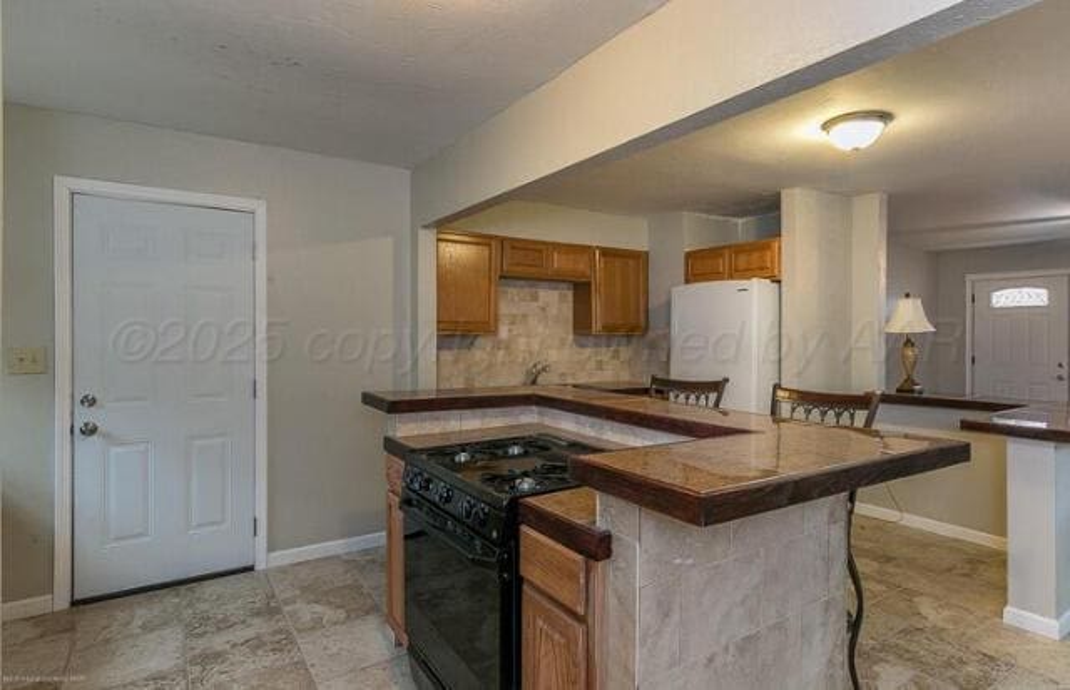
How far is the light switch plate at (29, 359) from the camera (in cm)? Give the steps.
Endpoints: (5, 360), (47, 360)
Physical span: about 19.7 cm
Apparent span = 47 - 5 = 42 px
Focal length: about 590 px
Distance from the camera = focal length * physical span / apparent span = 590 * 19.7 / 42 = 276.7 cm
